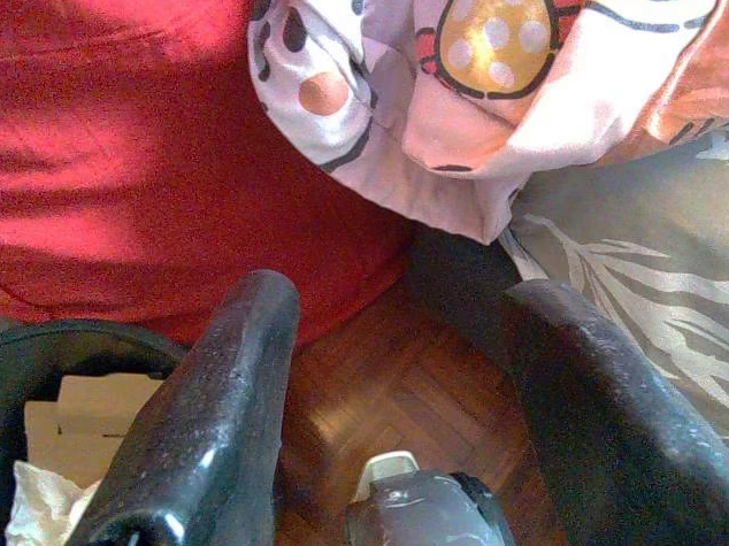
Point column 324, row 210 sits 42.2 cm from the camera.
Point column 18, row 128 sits 21.8 cm from the camera.
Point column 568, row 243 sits 33.3 cm from the camera.
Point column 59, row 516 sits 39.8 cm from the camera.
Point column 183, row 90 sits 25.8 cm from the camera.
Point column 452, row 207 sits 33.2 cm from the camera.
